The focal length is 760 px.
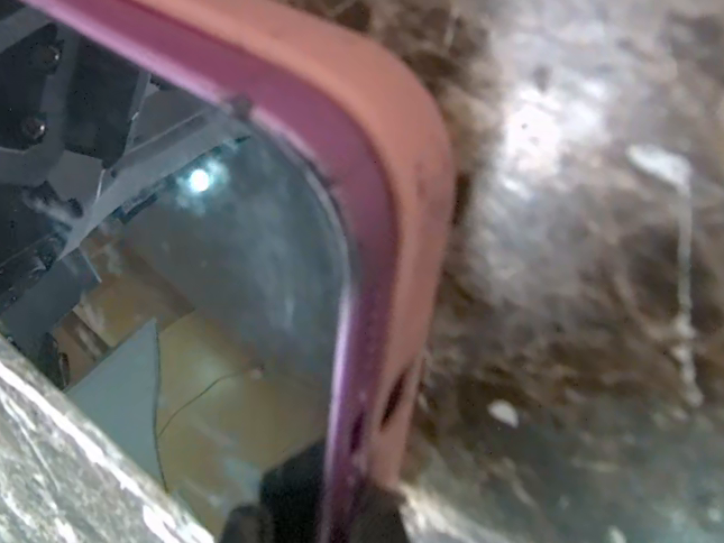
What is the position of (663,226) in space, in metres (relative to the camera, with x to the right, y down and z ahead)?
(0.026, -0.004, 0.069)

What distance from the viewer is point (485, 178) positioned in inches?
3.00

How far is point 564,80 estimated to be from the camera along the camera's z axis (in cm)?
6.6

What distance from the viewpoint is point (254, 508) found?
0.308ft

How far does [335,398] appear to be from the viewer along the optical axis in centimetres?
7.9

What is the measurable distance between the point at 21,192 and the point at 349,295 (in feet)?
0.189

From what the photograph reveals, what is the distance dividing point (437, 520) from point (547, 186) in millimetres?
54

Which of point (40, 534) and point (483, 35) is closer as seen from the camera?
point (483, 35)

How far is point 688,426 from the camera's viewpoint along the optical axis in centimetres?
7.9

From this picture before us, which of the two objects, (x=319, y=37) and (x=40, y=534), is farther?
(x=40, y=534)

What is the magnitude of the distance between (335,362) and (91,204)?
0.124 feet

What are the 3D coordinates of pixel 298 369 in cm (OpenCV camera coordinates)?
(-0.7, 0.9, 8.1)

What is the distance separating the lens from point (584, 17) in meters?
0.062

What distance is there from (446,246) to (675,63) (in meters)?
0.031

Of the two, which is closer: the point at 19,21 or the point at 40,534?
the point at 19,21

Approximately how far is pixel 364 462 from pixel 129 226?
0.120 ft

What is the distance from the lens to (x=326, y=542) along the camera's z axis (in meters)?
0.094

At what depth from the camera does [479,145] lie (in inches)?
2.93

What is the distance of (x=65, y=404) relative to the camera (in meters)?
0.167

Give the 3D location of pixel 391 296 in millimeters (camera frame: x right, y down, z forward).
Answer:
(3, 2, 74)
